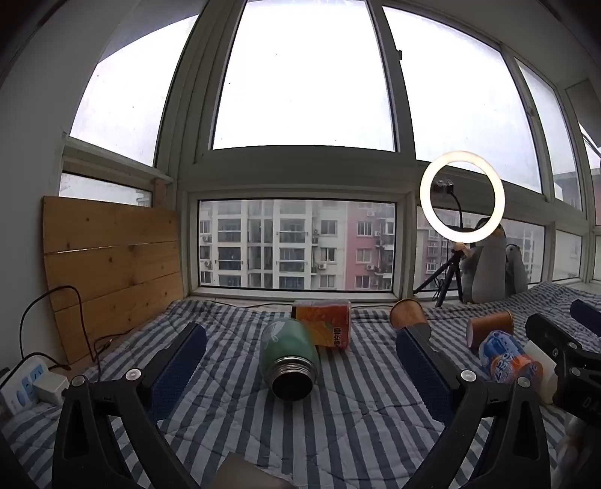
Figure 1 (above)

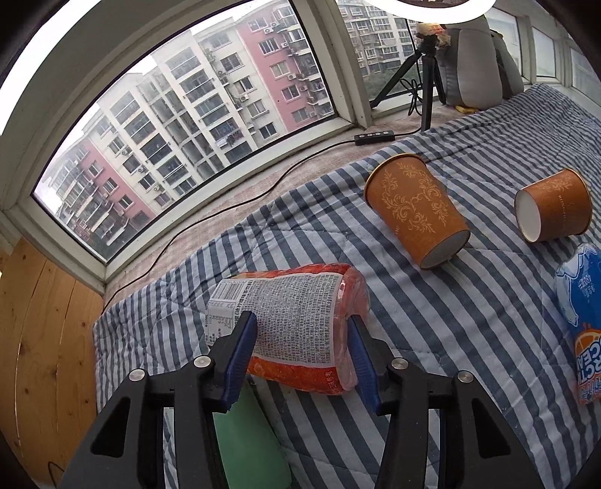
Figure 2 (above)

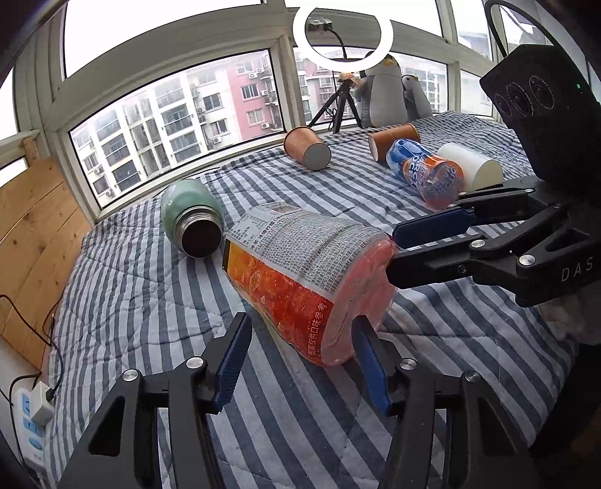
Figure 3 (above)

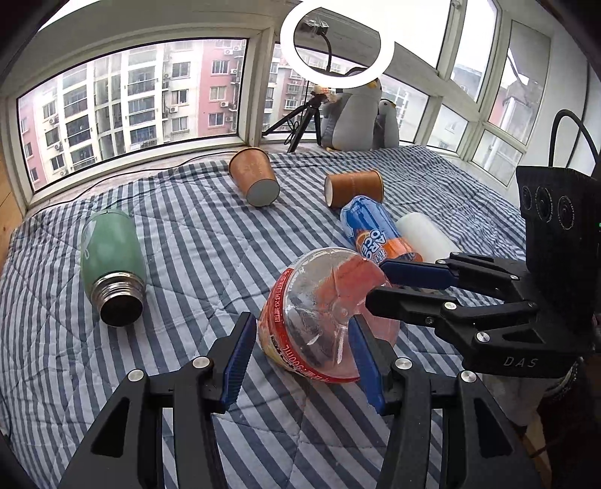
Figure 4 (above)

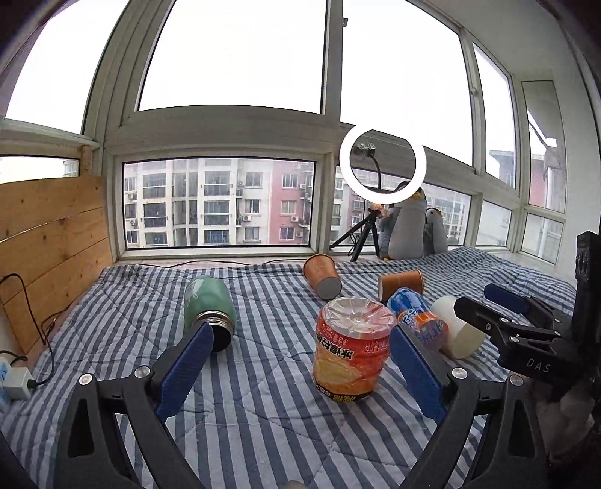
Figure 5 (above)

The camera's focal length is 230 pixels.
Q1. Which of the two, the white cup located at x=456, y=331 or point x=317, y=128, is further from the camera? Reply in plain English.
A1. point x=317, y=128

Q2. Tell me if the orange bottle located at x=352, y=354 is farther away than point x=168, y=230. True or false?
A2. false

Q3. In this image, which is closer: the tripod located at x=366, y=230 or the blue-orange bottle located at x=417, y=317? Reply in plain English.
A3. The blue-orange bottle is the nearer one.

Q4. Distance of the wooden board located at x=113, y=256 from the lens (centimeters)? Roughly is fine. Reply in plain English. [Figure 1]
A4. It's roughly 36 centimeters from the lens.

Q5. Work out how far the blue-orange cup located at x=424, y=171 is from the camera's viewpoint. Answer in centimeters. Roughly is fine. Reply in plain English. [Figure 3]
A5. 24 centimeters or so.

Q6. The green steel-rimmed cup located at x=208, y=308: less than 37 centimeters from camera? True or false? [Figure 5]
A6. true

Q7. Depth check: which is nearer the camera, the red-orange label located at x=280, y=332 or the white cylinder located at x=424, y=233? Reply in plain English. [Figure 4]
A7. Pretty sure it's the red-orange label.

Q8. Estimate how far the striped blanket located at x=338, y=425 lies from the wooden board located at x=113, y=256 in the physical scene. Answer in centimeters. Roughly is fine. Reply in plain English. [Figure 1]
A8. Straight line: 49 centimeters.

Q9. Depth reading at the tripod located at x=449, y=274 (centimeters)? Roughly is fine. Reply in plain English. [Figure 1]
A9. Around 57 centimeters.

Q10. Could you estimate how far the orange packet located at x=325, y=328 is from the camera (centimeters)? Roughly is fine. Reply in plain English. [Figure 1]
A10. Approximately 36 centimeters.

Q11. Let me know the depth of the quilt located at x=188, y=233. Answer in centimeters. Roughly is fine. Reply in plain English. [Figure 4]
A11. Its depth is about 28 centimeters.

